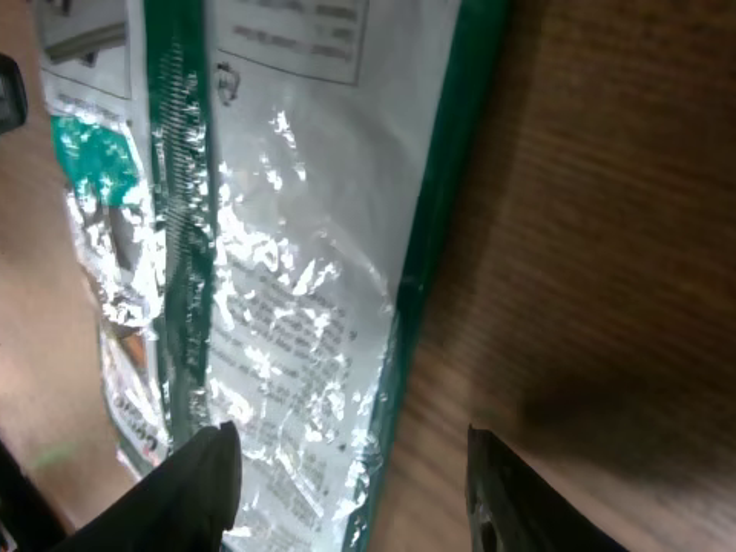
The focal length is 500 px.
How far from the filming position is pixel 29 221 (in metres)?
0.218

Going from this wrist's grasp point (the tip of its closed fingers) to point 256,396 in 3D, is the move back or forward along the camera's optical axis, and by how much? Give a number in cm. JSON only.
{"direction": "forward", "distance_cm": 3.4}

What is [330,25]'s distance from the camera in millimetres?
82

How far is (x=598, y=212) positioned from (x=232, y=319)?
85 millimetres

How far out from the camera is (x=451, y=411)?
10.7cm

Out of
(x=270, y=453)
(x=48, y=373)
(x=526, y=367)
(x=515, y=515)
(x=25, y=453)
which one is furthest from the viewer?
(x=25, y=453)

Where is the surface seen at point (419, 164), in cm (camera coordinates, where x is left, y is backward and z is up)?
(-0.9, -8.4, 1.9)

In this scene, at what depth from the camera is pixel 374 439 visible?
0.376 feet

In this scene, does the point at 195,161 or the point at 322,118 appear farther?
the point at 195,161

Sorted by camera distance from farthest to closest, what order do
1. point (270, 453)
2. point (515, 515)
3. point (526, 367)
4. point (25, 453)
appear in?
point (25, 453)
point (270, 453)
point (526, 367)
point (515, 515)

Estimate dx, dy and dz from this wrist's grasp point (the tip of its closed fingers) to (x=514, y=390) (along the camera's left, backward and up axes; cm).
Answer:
(-3.3, -0.1, 1.3)

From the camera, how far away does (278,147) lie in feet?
0.315

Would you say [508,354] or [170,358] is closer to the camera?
[508,354]

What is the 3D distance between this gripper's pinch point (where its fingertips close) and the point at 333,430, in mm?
25

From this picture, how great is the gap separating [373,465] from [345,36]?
0.305 feet

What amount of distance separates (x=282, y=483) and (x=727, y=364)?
0.356ft

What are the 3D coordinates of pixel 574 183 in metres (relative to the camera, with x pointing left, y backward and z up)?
(-0.032, -0.078, 0.014)

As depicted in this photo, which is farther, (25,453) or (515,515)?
(25,453)

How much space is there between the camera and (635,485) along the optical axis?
0.287 ft

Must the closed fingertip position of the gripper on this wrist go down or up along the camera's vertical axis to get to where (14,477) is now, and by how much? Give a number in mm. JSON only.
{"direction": "down", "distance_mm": 145}

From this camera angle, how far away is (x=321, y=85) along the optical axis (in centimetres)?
8.6

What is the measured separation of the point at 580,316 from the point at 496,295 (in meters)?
0.015

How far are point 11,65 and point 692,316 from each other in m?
0.153

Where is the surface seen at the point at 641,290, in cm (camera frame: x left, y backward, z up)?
(-4.1, -7.7, -0.2)

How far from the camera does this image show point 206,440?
87mm

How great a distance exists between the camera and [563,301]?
0.085 metres
